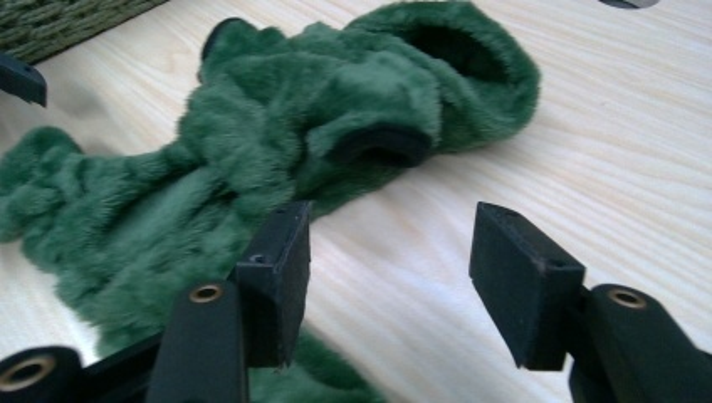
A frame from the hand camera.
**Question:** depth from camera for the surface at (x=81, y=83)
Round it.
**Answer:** 26 centimetres, roughly.

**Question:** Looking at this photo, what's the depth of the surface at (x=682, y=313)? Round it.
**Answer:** I'd say 15 centimetres.

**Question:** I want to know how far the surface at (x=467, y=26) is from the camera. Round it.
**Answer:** It's roughly 18 centimetres from the lens.

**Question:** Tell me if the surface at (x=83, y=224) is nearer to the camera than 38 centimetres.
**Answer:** yes

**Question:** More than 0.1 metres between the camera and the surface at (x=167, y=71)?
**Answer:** yes

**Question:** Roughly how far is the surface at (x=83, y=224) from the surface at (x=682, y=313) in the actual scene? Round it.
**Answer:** About 26 centimetres.

